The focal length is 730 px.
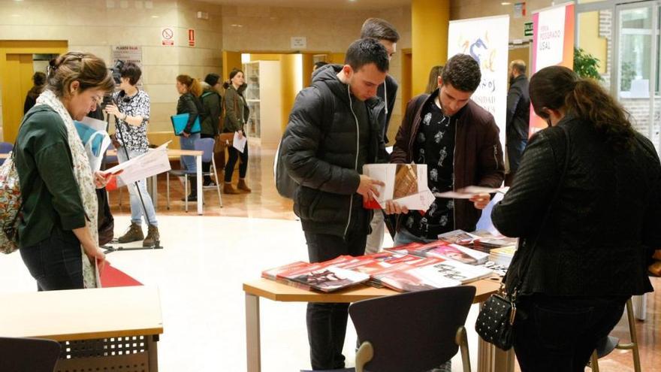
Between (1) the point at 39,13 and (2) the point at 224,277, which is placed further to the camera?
(1) the point at 39,13

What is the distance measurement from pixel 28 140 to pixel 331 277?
1.24 m

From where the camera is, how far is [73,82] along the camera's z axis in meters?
2.86

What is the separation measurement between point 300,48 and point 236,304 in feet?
36.4

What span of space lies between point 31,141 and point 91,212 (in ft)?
1.28

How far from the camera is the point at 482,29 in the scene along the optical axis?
6582 millimetres

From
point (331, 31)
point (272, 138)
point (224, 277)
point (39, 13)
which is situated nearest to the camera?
point (224, 277)

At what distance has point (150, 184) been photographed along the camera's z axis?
8867mm

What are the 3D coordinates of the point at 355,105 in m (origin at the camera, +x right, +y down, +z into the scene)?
(0.11, -0.35, 3.20)

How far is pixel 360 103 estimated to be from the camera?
127 inches

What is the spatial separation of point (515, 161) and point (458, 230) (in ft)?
15.5

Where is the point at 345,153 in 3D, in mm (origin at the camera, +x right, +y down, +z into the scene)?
(63, -140, 3180)

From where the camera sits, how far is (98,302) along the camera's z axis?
2602mm

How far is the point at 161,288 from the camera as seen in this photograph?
18.3ft

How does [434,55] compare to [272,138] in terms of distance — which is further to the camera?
[272,138]

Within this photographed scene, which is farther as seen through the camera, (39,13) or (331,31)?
(331,31)

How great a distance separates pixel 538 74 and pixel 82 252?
1874mm

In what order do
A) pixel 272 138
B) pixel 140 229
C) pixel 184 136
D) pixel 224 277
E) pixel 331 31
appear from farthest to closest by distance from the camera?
pixel 272 138 → pixel 331 31 → pixel 184 136 → pixel 140 229 → pixel 224 277

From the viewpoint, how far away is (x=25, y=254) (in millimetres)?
2832

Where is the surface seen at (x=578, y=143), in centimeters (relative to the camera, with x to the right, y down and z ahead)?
(71, -12, 212)

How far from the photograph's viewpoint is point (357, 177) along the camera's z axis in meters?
3.10

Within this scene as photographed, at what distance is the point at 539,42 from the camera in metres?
6.46

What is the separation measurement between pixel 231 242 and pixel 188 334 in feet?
8.91
